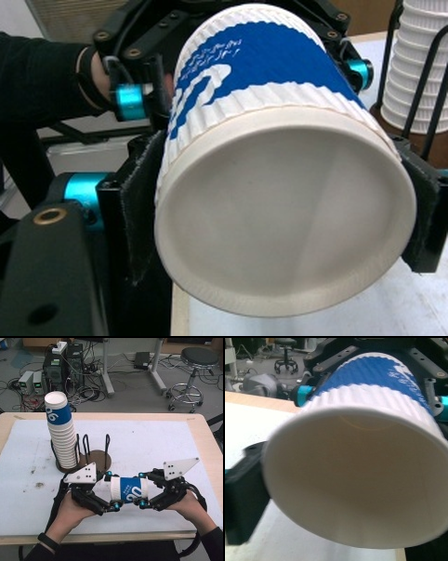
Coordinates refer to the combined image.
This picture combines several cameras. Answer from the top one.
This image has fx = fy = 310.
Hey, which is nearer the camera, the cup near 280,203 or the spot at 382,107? cup near 280,203
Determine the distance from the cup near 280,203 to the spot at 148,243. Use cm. 4.2
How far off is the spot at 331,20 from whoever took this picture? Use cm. 15.7
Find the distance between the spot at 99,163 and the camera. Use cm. 147.1
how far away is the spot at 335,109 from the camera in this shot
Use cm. 6.3
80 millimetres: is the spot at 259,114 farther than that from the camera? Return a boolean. false
